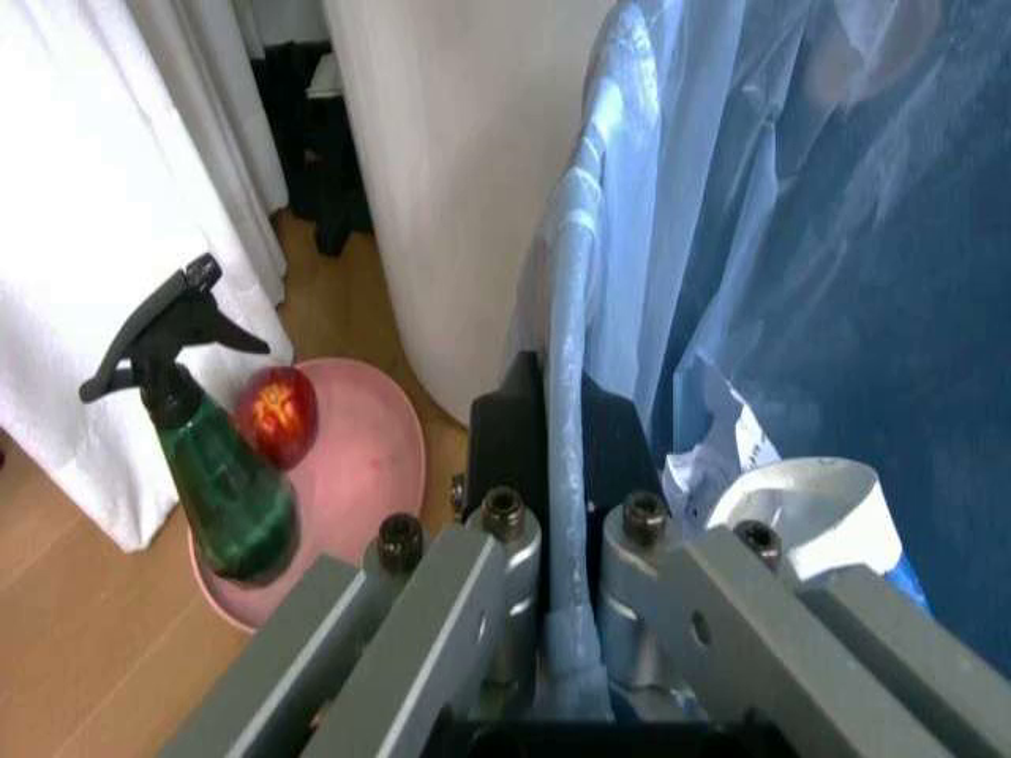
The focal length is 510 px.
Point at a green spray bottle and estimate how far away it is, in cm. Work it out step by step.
Location: (237, 498)
Opposite edges: (135, 312), (298, 527)
Size in the image = √((298 - 135)² + (527 - 312)²) = 270 px
True size ≈ 19.8 cm
Depth = focal length · true size / size in the image = 510 · 19.8 / 270 = 37.4 cm
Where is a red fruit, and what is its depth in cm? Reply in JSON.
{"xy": [275, 414], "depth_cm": 43.0}
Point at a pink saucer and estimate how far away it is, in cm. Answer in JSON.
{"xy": [359, 474], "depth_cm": 47.8}
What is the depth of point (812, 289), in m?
0.219
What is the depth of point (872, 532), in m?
0.158
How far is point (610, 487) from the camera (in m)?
0.097
